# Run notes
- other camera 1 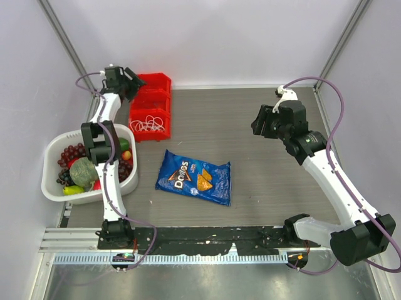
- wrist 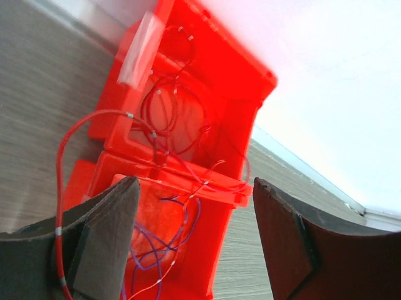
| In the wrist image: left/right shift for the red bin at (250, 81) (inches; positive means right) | +2.1 |
